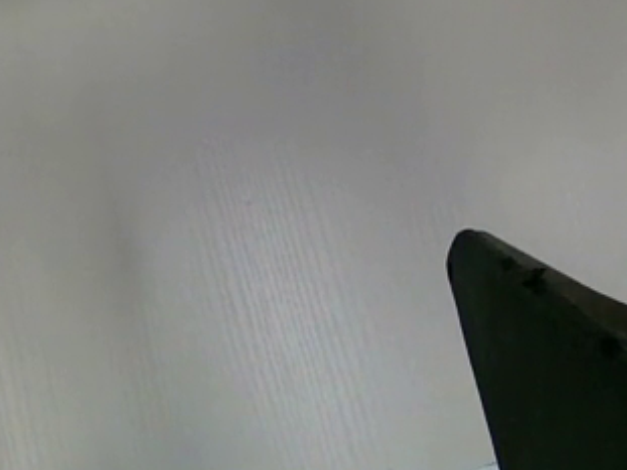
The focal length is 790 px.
(1) Say how far the spot at pixel (101, 450) is from the spot at pixel (559, 103). Use inches. Leave out the unit.
Solution: 11.8
(2) How far is the spot at pixel (559, 103) from me, looking through this camera? Use inches. Leave out the unit.
Solution: 17.3
(3) does the camera sit more than 30 inches from the spot at pixel (345, 172)
Solution: Nope.
(4) camera to the spot at pixel (261, 273) distance pls
Use inches. Leave out the unit.
Solution: 15.7
(5) How far is the spot at pixel (3, 194) from where the picture was taken? Use inches. Leave out the unit.
Solution: 14.4
